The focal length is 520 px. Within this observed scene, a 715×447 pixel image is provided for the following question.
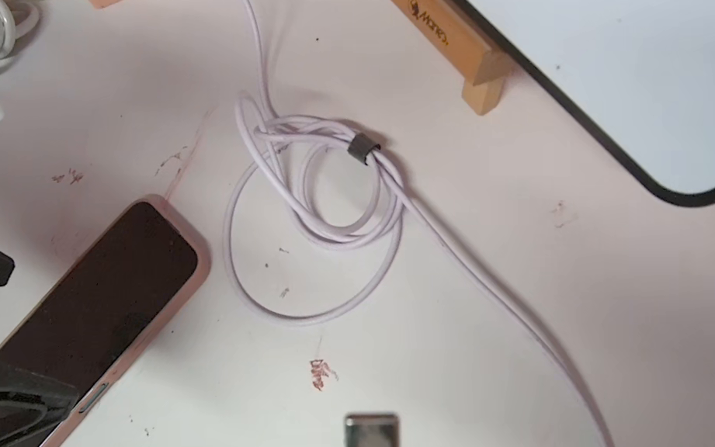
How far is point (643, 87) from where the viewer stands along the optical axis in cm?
21.4

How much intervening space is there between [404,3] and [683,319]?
213 millimetres

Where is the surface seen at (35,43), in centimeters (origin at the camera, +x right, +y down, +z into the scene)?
(-26.7, -13.8, 45.2)

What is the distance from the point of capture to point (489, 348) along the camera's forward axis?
0.864 feet

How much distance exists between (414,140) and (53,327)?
0.24m

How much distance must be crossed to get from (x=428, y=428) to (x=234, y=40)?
291 millimetres

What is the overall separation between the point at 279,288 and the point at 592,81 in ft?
0.63

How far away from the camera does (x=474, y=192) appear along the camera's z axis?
0.30 m

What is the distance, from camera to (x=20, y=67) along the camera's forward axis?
0.44m

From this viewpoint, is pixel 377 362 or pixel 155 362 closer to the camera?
pixel 377 362

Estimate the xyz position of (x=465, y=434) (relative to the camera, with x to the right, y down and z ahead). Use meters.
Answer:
(0.053, 0.097, 0.249)

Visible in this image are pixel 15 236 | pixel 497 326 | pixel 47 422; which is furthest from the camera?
pixel 15 236

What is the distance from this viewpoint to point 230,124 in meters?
0.36

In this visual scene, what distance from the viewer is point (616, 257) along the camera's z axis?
26.7 centimetres

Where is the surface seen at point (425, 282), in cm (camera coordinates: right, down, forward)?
(3.8, 3.1, 28.6)

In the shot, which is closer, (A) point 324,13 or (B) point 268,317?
(B) point 268,317

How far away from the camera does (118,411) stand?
11.73 inches

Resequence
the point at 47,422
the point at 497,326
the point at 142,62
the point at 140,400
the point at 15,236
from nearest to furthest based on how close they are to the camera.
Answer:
the point at 47,422 < the point at 497,326 < the point at 140,400 < the point at 15,236 < the point at 142,62

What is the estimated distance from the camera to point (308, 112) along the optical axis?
0.35m

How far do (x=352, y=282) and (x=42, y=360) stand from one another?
19.2cm

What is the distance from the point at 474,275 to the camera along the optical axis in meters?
0.28

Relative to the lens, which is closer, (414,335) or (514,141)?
(414,335)

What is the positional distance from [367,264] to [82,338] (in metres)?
0.17
